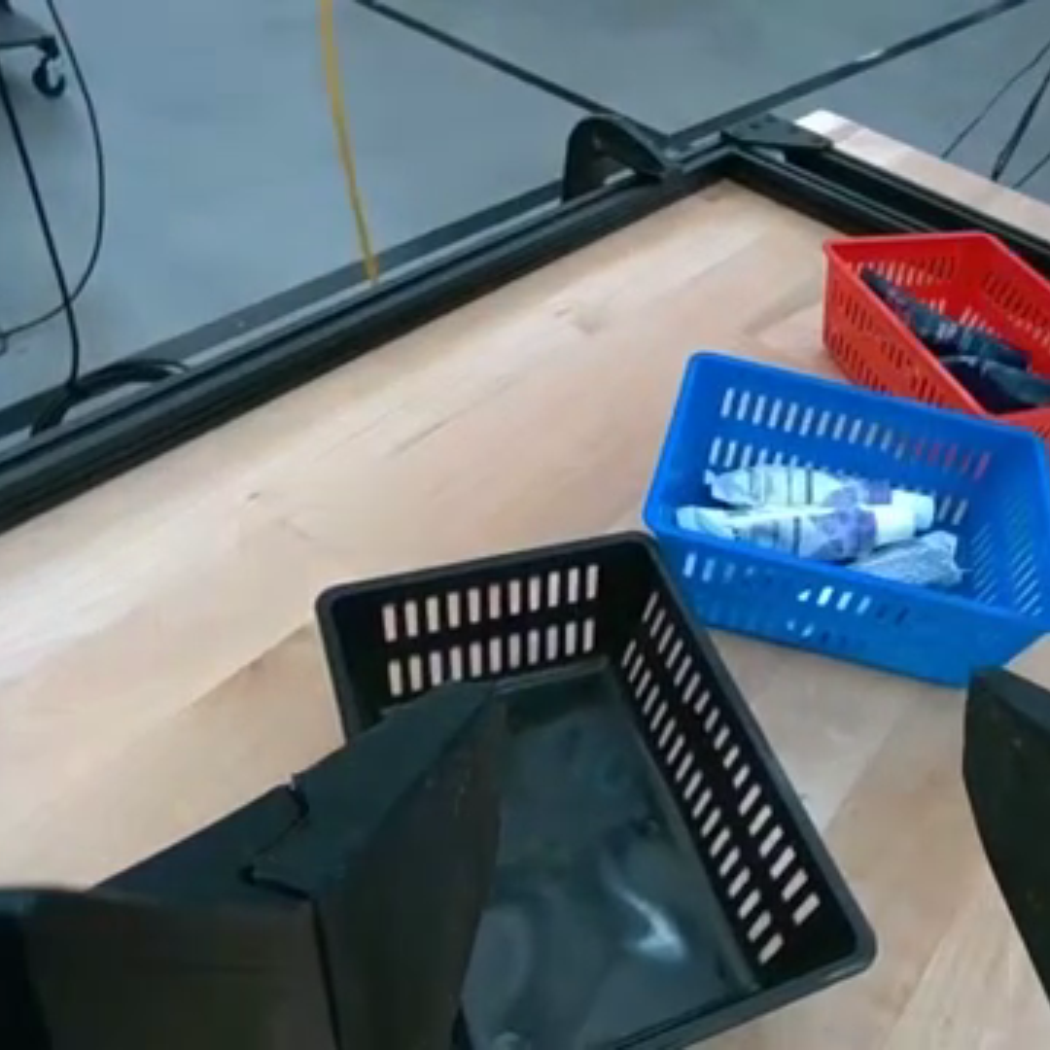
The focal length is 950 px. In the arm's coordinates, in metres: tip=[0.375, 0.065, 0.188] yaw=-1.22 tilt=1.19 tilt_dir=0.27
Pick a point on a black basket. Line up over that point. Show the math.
Black basket: pixel (578, 788)
Spot straight below the gripper: below the image
Error right in the image ≈ 0.002 m
Error up in the image ≈ 0.105 m
Image right, in the arm's axes = (cos(yaw), sin(yaw)) = (cos(-1.22), sin(-1.22)) = (0.344, -0.939)
Image up, in the arm's axes = (-sin(yaw), cos(yaw)) = (0.939, 0.344)
Move = error right × image right + error up × image up = 0.002 × (0.344, -0.939) + 0.105 × (0.939, 0.344) = (0.099, 0.034) m
Target = tip + move = (0.375, 0.065) + (0.099, 0.034) = (0.474, 0.099) m
Distance to move = √(0.099² + 0.034²) = 0.105 m
Already lined up (within 0.02 m)? 0.105 ≥ 0.02, so no
